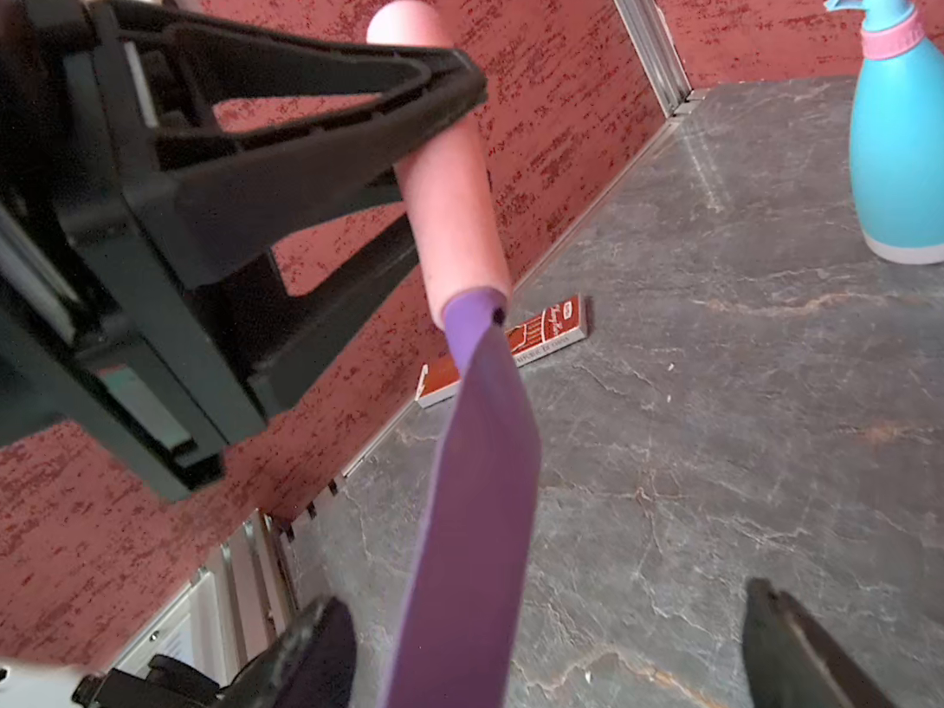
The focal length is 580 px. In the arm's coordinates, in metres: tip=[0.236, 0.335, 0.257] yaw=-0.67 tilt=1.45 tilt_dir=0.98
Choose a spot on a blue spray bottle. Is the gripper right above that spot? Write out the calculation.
Blue spray bottle: at (924, 164)
Going straight down, the gripper lands at: (544, 628)
Error right in the image: about 0.174 m
Error up in the image: about 0.291 m
Image right, in the arm's axes = (cos(yaw), sin(yaw)) = (cos(-0.67), sin(-0.67)) = (0.784, -0.621)
Image up, in the arm's axes = (-sin(yaw), cos(yaw)) = (0.621, 0.784)
Move = error right * image right + error up * image up = 0.174 * (0.784, -0.621) + 0.291 * (0.621, 0.784) = (0.317, 0.120) m
New position = tip + move = (0.236, 0.335) + (0.317, 0.120) = (0.553, 0.455) m
Distance to move = sqrt(0.317^2 + 0.120^2) = 0.339 m
Lined up (within 0.02 m)? 0.339 >= 0.02, so no
